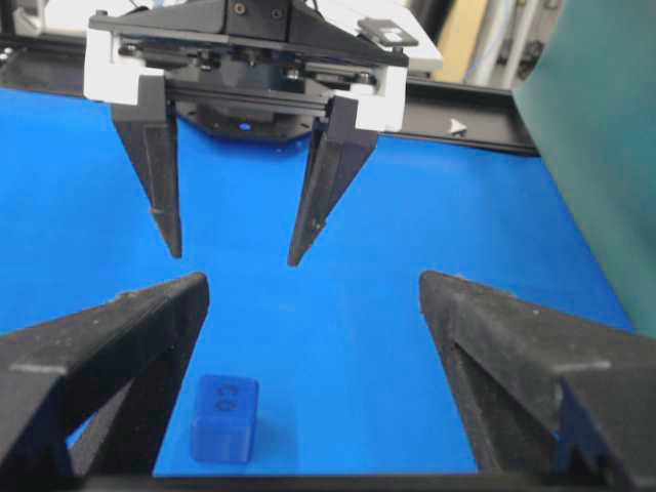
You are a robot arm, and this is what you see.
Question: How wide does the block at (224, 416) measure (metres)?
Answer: about 0.036 m

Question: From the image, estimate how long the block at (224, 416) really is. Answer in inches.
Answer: about 2.1 in

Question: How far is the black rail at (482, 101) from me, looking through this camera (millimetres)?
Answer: about 944 mm

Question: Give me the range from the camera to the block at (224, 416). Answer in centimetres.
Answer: about 39.5 cm

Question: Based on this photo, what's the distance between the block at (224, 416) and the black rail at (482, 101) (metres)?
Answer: about 0.693 m

